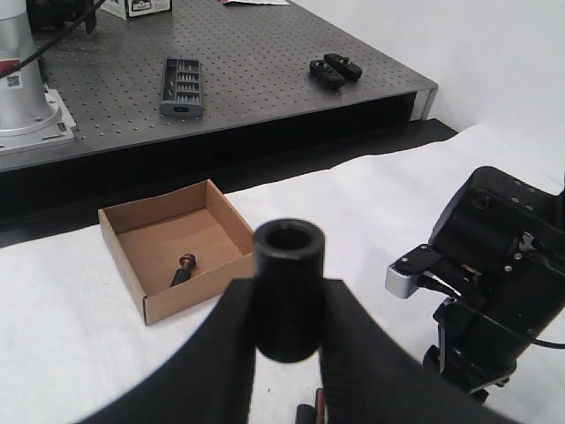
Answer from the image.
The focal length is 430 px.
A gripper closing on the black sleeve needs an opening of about 0.017 m.
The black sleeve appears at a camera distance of 0.100 m.
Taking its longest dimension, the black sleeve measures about 0.037 m.
